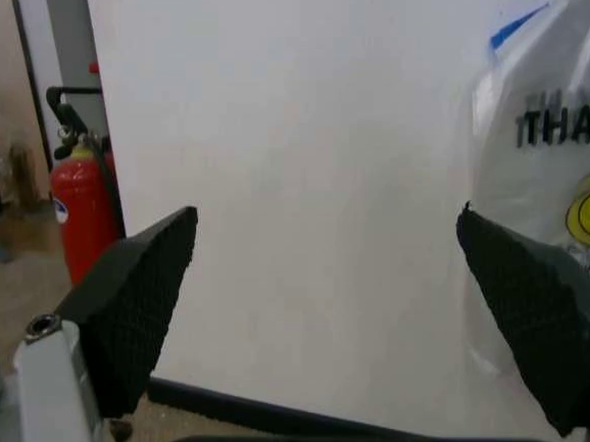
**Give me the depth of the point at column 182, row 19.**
It's roughly 21.2 inches from the lens.

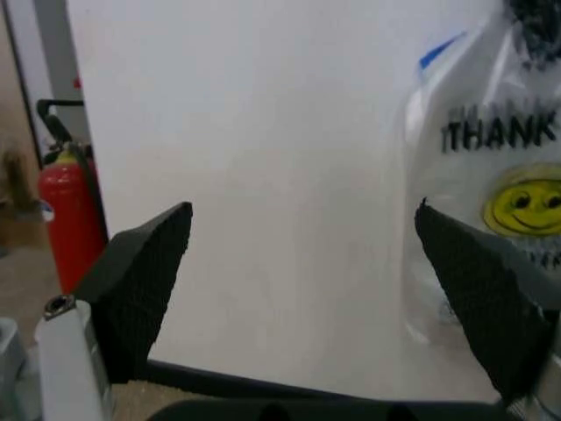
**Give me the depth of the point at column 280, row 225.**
It's roughly 21.3 inches from the lens.

